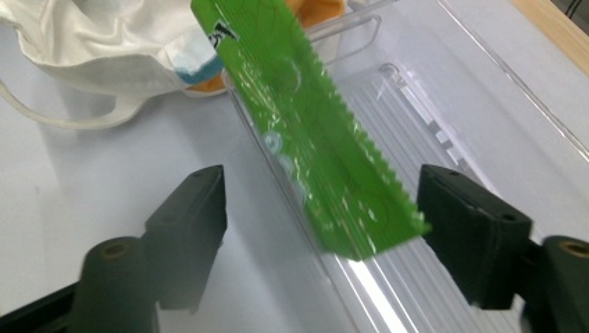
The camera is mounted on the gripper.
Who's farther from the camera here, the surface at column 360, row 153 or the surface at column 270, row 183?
The surface at column 270, row 183.
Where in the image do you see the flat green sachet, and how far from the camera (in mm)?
column 306, row 125, 119 millimeters
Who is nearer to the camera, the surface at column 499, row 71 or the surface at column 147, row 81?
The surface at column 147, row 81.
